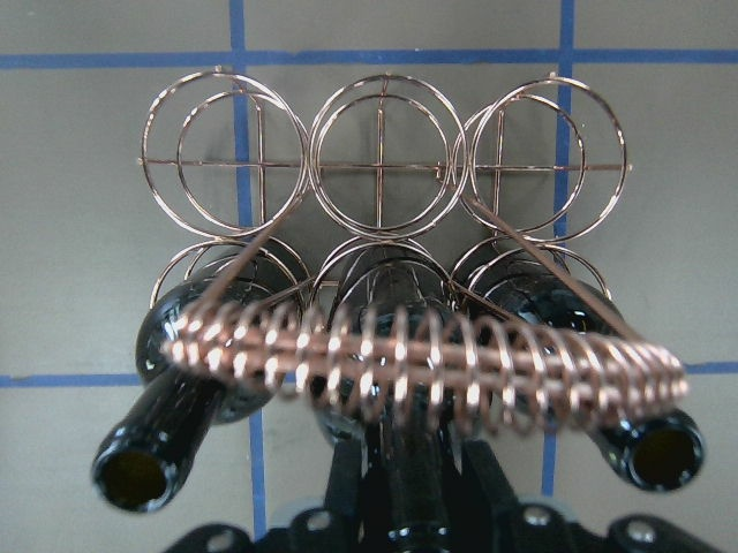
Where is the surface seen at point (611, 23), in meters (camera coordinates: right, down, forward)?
(0.171, -0.180, 0.380)

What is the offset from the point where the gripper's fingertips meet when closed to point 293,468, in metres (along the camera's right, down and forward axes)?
(-0.075, 0.098, 0.274)

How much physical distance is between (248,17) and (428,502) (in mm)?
359

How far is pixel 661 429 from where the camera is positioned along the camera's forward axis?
6.42 inches

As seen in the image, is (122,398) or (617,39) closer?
(617,39)

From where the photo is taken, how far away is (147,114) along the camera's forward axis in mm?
385

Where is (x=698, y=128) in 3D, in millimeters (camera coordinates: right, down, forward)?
(241, -110, 394)

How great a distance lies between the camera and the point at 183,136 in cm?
38.8

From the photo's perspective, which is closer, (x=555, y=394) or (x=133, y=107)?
(x=555, y=394)

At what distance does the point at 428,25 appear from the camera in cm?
37.7

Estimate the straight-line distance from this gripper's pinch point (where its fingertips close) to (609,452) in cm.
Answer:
6.8

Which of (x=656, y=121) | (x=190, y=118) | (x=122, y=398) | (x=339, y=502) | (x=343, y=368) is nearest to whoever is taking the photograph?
(x=343, y=368)

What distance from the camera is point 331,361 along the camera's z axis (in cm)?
9.5

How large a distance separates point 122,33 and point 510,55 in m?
0.274

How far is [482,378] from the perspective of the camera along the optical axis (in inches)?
3.94

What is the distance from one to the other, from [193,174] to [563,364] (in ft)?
1.135

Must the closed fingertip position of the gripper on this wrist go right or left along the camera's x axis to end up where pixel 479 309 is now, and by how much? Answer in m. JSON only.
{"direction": "right", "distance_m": 0.046}

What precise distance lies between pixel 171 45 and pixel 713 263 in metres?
0.434

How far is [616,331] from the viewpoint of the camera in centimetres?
23.2

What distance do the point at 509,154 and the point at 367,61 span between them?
0.123m

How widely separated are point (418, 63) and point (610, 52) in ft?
0.454

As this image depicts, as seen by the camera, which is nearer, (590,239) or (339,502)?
(339,502)

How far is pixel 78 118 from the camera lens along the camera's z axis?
0.384 metres

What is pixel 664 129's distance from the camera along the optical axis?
0.394 meters

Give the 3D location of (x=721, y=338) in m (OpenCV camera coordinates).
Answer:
(0.277, 0.049, 0.423)

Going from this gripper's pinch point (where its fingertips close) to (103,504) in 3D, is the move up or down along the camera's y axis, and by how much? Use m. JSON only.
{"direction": "down", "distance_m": 0.128}

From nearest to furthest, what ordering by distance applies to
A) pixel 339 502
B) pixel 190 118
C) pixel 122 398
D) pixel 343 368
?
pixel 343 368 → pixel 339 502 → pixel 190 118 → pixel 122 398
